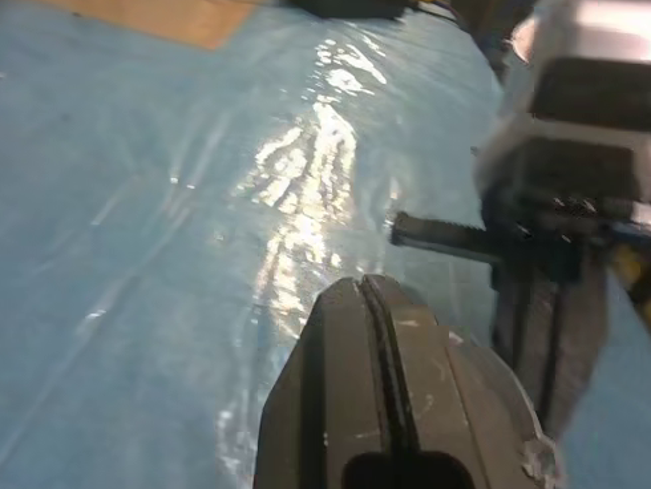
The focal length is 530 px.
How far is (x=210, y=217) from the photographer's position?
30.1 centimetres

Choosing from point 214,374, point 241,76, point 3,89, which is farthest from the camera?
point 241,76

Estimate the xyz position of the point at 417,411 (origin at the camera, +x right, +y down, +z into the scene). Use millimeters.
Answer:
(11, 21, 65)

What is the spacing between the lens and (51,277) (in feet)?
0.767

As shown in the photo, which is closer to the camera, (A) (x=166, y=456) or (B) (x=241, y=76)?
(A) (x=166, y=456)

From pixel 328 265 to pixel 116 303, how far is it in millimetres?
114

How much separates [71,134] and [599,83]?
304 mm

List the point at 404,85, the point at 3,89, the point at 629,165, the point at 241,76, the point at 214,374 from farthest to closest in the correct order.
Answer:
1. the point at 404,85
2. the point at 241,76
3. the point at 3,89
4. the point at 214,374
5. the point at 629,165

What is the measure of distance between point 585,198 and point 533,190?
16 mm

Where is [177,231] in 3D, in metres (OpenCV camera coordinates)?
(-0.080, -0.007, 0.284)

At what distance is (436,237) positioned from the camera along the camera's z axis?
0.653 feet

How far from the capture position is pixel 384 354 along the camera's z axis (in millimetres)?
74

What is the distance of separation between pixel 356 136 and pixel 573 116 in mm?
278

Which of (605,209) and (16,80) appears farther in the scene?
(16,80)

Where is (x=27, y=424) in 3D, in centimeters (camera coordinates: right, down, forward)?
(-10.4, 6.3, 17.8)

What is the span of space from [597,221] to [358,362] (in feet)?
0.427

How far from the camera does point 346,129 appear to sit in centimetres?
43.7

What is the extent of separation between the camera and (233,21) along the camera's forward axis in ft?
1.951

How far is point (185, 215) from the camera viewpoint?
0.296 meters

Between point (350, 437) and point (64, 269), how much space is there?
21.7cm

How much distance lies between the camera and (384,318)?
0.080 m

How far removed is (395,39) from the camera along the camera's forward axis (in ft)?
2.297

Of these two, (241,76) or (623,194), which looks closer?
(623,194)
